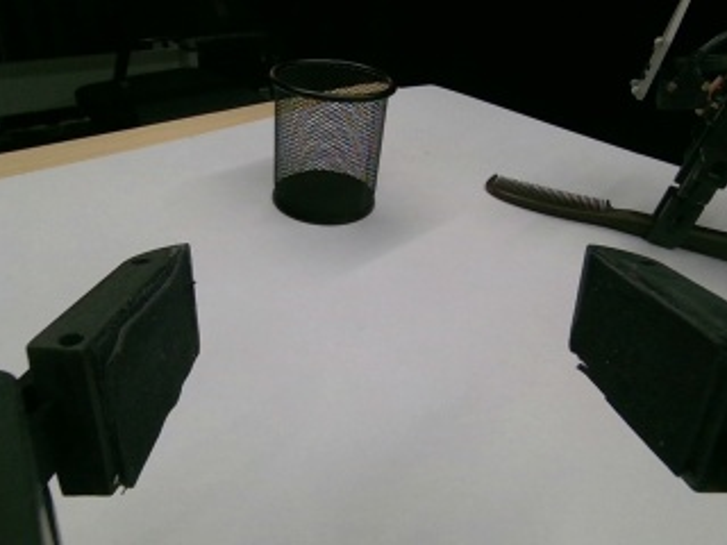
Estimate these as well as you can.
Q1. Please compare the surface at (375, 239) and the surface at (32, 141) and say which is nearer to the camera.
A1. the surface at (375, 239)

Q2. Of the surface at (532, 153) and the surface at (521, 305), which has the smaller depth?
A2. the surface at (521, 305)

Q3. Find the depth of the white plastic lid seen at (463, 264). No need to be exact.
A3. I can't find the white plastic lid in this picture.

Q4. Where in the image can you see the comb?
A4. (600, 210)

